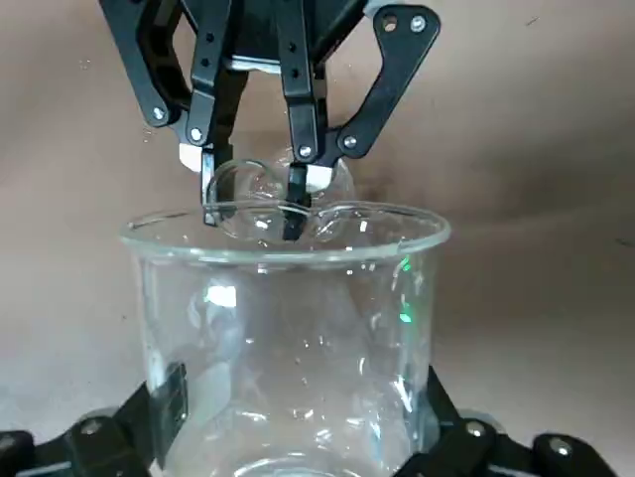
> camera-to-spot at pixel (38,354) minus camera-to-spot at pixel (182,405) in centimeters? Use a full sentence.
Relative to the spot at pixel (182,405), the spot at pixel (38,354) is further back by 22.7 cm.
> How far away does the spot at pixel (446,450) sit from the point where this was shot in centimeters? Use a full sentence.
The estimated depth of the spot at pixel (446,450) from the camera is 8.6 cm.
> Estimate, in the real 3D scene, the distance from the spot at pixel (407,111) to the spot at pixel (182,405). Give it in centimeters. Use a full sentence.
The real-world distance between the spot at pixel (407,111) and the spot at pixel (182,405) is approximately 28.9 cm.
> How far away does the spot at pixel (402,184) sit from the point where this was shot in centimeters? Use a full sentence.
The spot at pixel (402,184) lies at roughly 33.8 cm from the camera.
